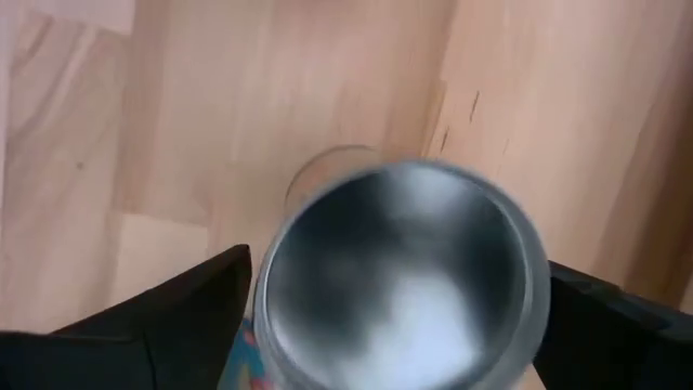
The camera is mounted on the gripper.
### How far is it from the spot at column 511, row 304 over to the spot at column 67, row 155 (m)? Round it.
I'd say 0.19 meters.

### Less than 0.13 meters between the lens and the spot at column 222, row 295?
yep

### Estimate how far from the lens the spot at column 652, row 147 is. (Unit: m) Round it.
Approximately 0.18 meters.

